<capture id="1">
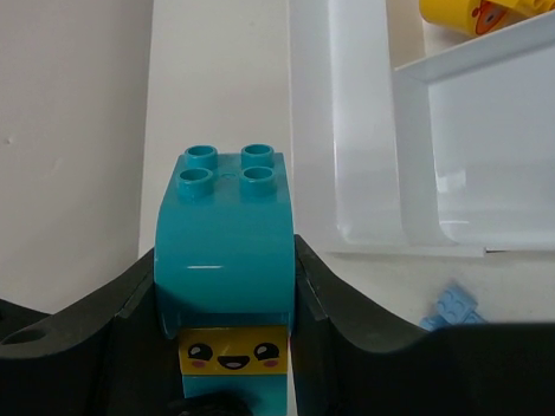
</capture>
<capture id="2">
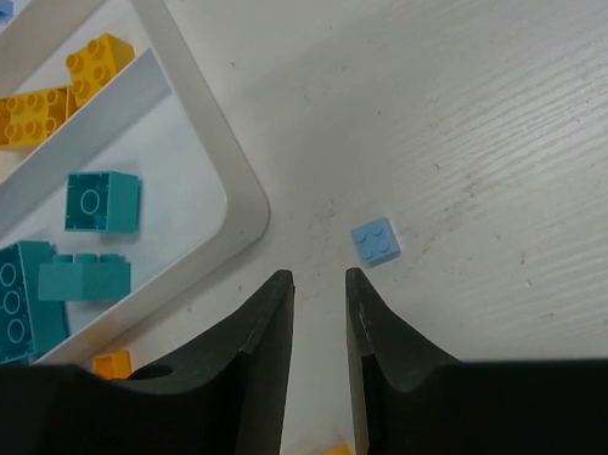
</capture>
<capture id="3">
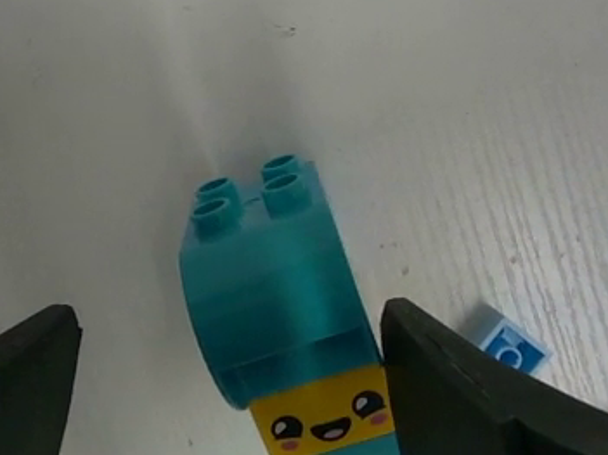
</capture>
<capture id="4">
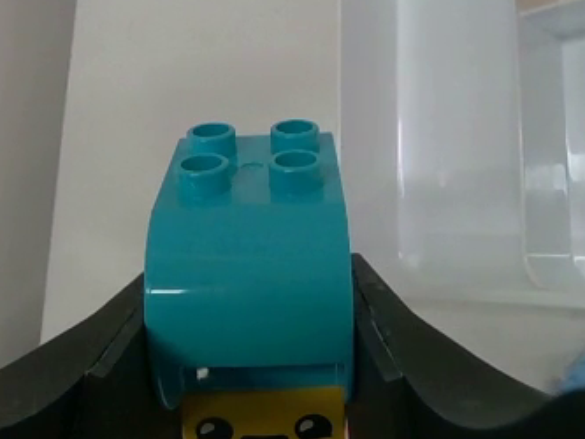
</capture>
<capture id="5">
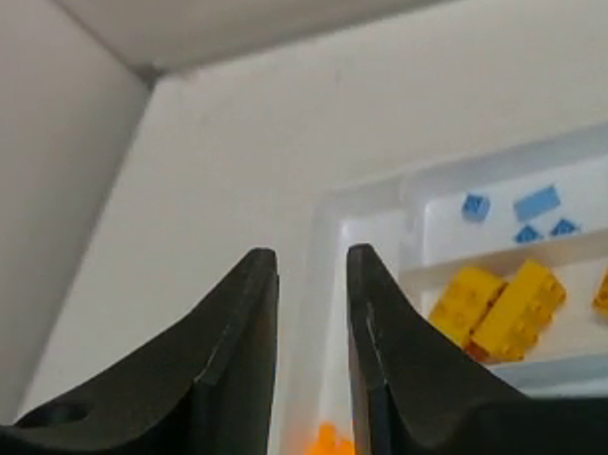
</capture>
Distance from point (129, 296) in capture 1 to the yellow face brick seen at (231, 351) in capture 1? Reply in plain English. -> The actual distance between the yellow face brick seen at (231, 351) in capture 1 and point (129, 296) in capture 1 is close to 4.0 cm.
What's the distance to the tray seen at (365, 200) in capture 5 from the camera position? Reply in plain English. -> The tray seen at (365, 200) in capture 5 lies at roughly 62.2 cm from the camera.
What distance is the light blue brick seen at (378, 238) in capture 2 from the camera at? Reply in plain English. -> The depth of the light blue brick seen at (378, 238) in capture 2 is 20.4 cm.
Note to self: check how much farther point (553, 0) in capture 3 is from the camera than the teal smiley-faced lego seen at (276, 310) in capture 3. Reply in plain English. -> The range offset of point (553, 0) in capture 3 beyond the teal smiley-faced lego seen at (276, 310) in capture 3 is 5.1 cm.
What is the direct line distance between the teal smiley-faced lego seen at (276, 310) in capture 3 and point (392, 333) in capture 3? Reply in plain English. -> Going straight from the teal smiley-faced lego seen at (276, 310) in capture 3 to point (392, 333) in capture 3 covers 2.5 cm.
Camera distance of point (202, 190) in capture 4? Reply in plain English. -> Along the camera's viewing axis, point (202, 190) in capture 4 is 11.8 cm out.
